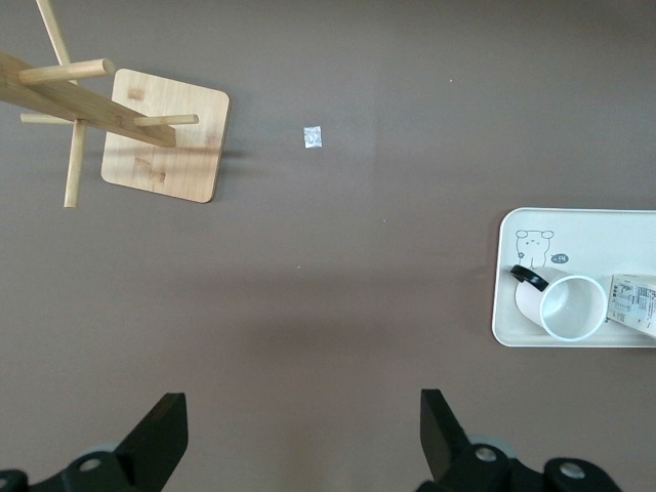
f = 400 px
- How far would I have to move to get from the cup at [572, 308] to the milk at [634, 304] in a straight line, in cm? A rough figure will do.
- about 8 cm
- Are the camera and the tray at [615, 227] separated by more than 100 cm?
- no
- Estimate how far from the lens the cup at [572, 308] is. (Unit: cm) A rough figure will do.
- about 59 cm
